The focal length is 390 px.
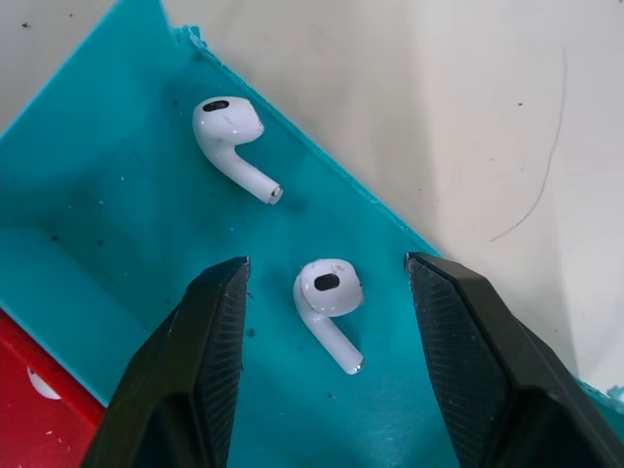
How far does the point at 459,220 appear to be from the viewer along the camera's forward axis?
0.408 feet

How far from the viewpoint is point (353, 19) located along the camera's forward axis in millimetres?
128

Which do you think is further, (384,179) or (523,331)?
(384,179)

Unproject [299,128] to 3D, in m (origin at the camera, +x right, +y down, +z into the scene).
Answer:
(-0.002, -0.034, 0.123)

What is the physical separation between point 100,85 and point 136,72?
11 mm

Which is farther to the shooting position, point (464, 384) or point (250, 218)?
point (250, 218)

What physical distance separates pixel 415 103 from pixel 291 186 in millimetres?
51

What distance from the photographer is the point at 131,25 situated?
94 millimetres

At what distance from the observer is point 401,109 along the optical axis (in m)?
0.13

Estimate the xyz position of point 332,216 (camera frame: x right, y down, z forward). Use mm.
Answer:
(8, -5, 119)

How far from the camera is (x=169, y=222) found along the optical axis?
0.397ft

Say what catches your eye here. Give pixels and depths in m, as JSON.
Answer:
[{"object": "teal tray", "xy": [117, 225], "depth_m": 0.122}, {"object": "earbud", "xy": [328, 292], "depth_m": 0.103}]

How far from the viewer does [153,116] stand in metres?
0.12

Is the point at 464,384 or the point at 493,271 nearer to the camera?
the point at 464,384

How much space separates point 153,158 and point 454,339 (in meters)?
0.10

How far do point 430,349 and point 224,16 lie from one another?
119 mm

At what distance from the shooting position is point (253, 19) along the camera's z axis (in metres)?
0.13

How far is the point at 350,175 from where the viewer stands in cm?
12.1
